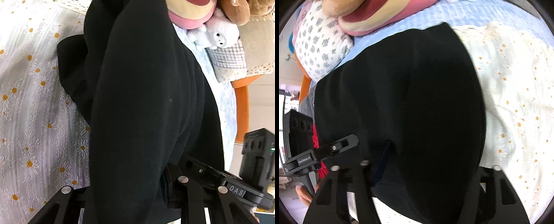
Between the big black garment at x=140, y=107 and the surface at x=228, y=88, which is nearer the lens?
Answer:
big black garment at x=140, y=107
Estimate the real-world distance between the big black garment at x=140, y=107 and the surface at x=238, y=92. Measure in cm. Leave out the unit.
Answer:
114.0
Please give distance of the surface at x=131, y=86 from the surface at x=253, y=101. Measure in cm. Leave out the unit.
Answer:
258.4
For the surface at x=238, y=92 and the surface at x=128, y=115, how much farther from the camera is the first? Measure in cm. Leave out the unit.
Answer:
78.5
